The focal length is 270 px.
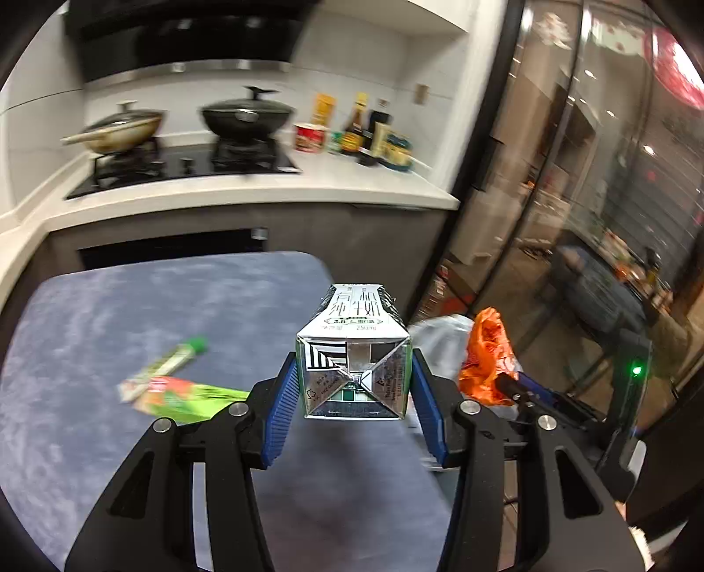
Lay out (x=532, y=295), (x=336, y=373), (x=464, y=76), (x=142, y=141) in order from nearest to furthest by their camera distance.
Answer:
(x=336, y=373) → (x=142, y=141) → (x=464, y=76) → (x=532, y=295)

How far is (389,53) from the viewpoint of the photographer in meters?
0.903

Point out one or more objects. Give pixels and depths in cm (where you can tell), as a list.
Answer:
- blue-grey table [110, 316]
- glass door [593, 197]
- kitchen counter [264, 193]: 60.6 cm
- green box [185, 396]: 23.2 cm
- green tube [171, 358]: 27.2 cm

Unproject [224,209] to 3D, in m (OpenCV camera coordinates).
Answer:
(-0.317, -0.188, 0.598)

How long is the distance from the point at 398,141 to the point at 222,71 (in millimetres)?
776

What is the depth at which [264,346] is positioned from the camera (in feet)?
1.122

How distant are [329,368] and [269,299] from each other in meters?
0.332

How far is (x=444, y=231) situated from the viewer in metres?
0.982

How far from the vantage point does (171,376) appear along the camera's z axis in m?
0.268

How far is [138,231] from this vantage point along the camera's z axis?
515 millimetres

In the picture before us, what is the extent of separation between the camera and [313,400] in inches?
4.10

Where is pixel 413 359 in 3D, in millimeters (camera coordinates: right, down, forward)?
(25, 30, 106)

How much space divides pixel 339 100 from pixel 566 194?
2727 mm

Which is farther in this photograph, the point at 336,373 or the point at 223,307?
the point at 223,307

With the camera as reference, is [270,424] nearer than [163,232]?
Yes

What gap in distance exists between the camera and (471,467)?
51 mm

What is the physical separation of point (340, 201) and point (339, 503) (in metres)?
0.672

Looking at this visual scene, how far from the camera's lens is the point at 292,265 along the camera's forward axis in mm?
493
